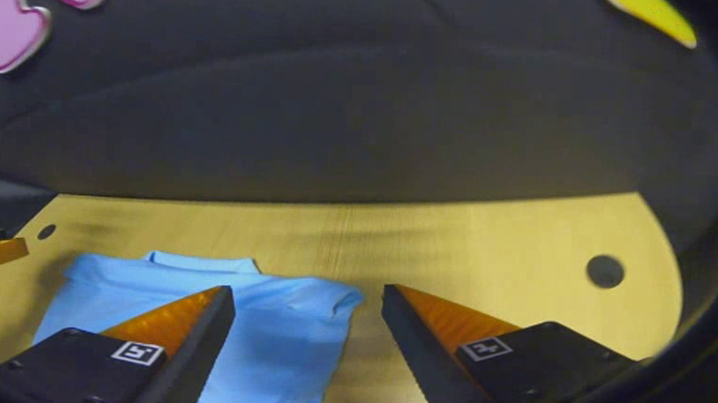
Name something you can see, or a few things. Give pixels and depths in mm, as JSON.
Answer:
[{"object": "shirt", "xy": [273, 346], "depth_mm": 214}]

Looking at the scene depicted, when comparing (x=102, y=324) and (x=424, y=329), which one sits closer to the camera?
(x=424, y=329)

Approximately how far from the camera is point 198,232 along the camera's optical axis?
328mm

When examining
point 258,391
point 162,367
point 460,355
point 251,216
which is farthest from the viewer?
point 251,216

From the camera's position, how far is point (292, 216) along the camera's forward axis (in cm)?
35.7

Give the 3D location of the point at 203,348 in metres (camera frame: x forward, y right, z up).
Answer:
(0.084, -0.057, -0.067)

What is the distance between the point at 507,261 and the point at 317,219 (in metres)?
0.24

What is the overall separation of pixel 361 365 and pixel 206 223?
282 millimetres

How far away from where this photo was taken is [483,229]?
322mm

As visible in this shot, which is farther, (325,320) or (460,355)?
(325,320)

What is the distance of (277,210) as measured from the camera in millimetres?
364

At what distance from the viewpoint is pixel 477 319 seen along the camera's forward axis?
0.350 ft

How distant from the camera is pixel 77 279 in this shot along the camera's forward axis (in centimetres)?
22.3

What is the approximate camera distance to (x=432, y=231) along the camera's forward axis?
325 mm

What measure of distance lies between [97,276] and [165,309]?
29.7cm

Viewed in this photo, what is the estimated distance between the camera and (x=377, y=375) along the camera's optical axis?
0.20 m

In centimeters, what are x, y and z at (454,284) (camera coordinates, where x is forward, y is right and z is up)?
(26.6, 10.2, -9.5)

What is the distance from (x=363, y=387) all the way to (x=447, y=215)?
0.24 metres
